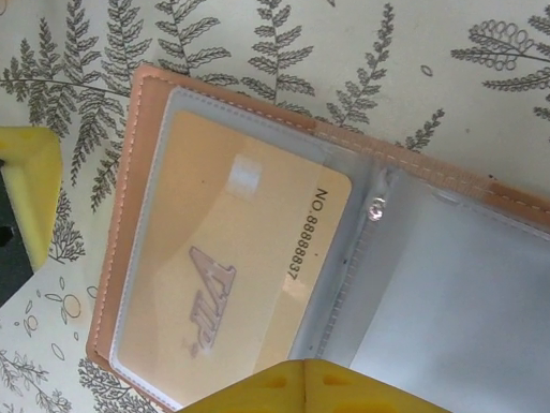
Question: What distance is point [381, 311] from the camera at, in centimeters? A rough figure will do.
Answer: 11

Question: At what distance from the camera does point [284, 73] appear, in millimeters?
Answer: 114

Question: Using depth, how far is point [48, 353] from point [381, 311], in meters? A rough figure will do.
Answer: 0.14

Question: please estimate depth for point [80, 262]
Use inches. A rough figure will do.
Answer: 6

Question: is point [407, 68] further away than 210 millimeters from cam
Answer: No

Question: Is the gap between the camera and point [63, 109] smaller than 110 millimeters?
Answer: No

